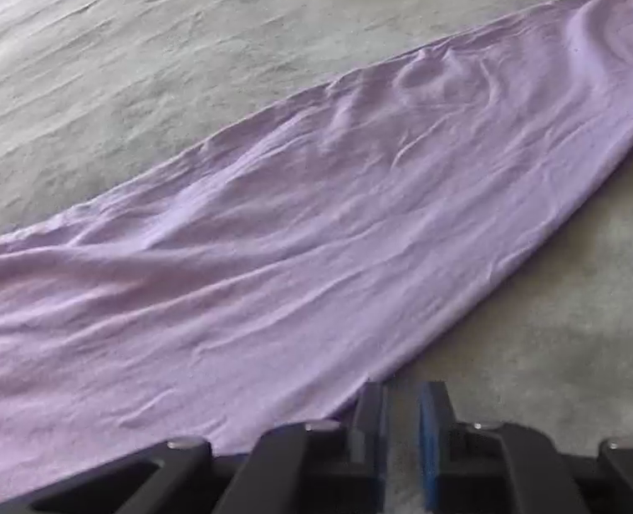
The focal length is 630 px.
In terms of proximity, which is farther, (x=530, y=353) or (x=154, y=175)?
(x=154, y=175)

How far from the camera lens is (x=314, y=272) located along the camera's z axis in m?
0.211

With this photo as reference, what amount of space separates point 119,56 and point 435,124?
0.230 meters

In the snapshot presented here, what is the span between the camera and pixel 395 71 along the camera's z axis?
0.282 meters

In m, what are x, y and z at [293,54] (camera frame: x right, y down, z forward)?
(-0.014, -0.111, 0.334)

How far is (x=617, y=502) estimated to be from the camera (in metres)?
0.075

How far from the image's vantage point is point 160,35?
0.389 m

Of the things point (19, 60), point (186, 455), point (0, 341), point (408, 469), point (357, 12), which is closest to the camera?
point (186, 455)

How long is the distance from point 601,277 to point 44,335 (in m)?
0.193

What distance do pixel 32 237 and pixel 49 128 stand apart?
0.109 m

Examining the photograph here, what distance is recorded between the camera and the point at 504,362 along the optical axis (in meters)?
0.176

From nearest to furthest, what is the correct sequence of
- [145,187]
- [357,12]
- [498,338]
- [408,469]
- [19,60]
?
[408,469]
[498,338]
[145,187]
[357,12]
[19,60]

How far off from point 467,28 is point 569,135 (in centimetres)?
11.4

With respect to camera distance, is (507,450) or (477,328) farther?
(477,328)

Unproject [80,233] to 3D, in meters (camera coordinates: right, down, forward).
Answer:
(-0.097, -0.009, 0.244)

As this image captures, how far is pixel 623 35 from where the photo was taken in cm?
28.5

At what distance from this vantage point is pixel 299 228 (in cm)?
22.5

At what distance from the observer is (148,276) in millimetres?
218

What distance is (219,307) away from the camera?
207 mm

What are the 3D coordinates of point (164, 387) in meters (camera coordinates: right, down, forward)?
(-0.048, 0.040, 0.189)

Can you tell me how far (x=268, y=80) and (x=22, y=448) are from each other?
0.214m

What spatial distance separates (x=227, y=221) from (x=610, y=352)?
0.141 m
